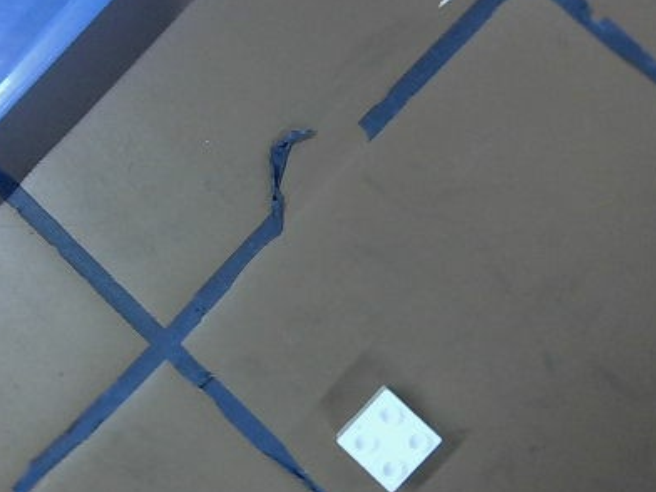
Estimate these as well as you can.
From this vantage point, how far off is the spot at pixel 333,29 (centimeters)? 36.2 cm
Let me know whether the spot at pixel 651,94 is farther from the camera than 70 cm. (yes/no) no
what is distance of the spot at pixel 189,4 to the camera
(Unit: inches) 14.4 in
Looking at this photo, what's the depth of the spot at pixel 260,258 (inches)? 14.0 in
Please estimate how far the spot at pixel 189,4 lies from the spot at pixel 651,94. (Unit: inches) 8.3 in
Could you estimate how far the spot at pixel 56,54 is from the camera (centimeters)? 33.2 cm
